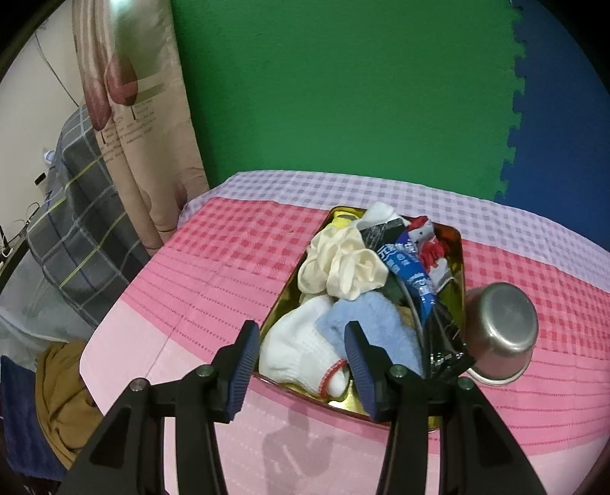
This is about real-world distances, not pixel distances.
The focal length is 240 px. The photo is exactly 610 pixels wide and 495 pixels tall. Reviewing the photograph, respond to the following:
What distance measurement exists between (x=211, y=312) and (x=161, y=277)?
0.466 ft

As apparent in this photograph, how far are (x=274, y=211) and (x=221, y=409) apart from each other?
377 millimetres

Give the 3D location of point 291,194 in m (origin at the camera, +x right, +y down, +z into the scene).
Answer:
(-0.021, -0.131, 0.443)

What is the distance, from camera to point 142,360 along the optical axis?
23.9cm

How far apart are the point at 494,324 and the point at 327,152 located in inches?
17.60

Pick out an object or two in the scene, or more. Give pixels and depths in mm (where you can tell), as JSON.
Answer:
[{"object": "blue cloth", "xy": [377, 328], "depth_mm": 160}, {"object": "white glove", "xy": [300, 354], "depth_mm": 198}, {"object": "worktop", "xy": [198, 274], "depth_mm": 331}, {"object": "gold tin", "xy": [452, 297], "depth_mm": 224}, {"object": "steel cup", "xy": [503, 335]}]

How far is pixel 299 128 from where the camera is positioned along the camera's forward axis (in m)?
0.456

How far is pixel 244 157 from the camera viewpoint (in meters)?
0.574

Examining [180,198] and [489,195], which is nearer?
[489,195]

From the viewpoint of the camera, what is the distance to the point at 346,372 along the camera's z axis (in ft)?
0.567

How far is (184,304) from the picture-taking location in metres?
0.295

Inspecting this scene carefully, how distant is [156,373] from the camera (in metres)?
0.226

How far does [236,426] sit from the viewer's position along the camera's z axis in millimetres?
180

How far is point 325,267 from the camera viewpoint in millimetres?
203

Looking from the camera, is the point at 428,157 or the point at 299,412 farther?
the point at 428,157

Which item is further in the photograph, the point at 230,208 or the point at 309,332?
the point at 230,208

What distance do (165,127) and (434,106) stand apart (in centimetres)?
57.6

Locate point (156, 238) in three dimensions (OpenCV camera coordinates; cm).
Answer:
(-36.3, -5.7, 50.2)
